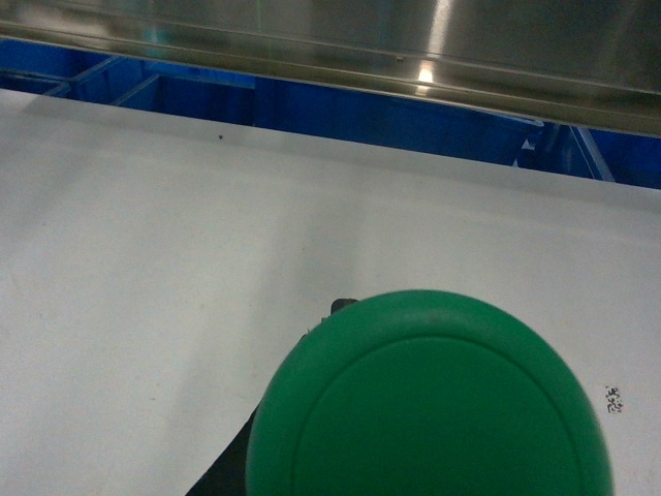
I want the one farther from the camera, point x=225, y=161 or point x=218, y=229. Reply in plain English. -> Of the two, point x=225, y=161 and point x=218, y=229, the farther is point x=225, y=161.
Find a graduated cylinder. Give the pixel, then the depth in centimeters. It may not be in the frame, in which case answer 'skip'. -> skip
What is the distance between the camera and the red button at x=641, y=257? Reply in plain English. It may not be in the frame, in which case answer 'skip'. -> skip
